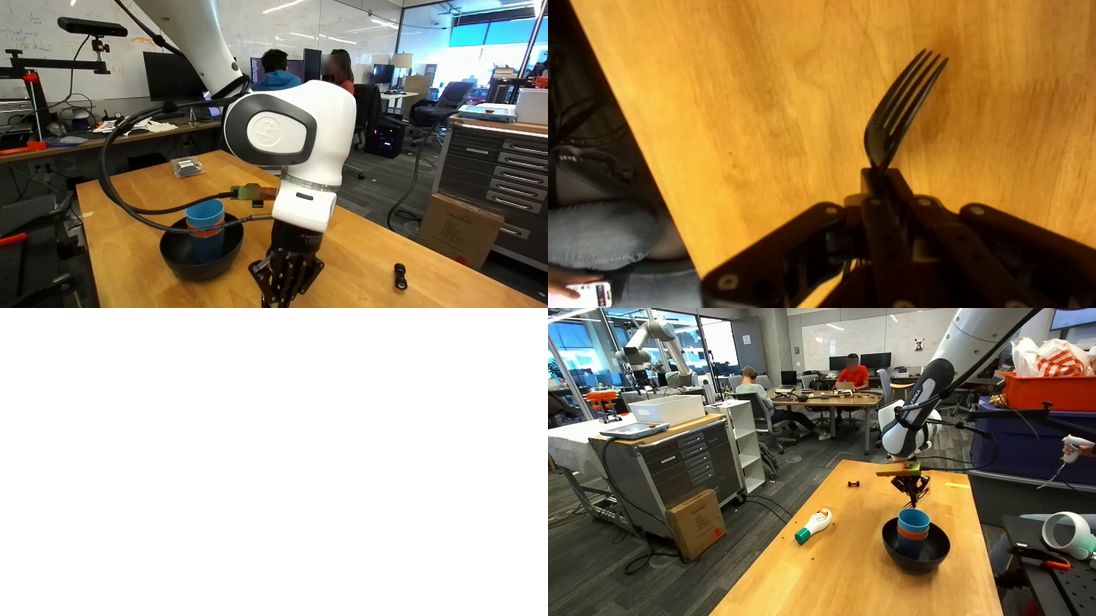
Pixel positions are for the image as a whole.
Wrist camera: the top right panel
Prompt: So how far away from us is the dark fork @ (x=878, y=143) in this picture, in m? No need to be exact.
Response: 0.16 metres.

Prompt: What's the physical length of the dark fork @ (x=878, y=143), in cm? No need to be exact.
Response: 7 centimetres.

